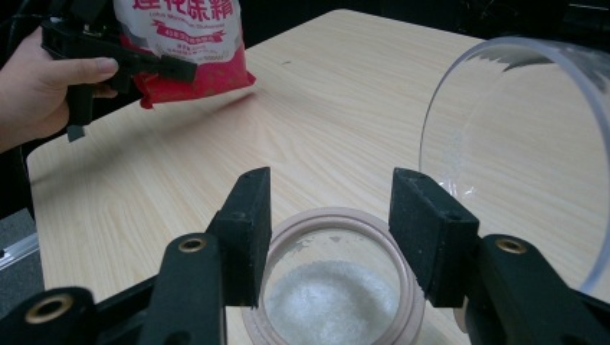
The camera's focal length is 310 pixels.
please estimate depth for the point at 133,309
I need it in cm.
~6.5 centimetres.

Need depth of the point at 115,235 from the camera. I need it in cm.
~29.7 centimetres.

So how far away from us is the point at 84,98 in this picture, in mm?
~334 millimetres.

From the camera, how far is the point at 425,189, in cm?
~8.5 centimetres.

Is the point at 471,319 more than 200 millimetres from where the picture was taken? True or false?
False.

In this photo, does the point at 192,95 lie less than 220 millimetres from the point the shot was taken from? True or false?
False.

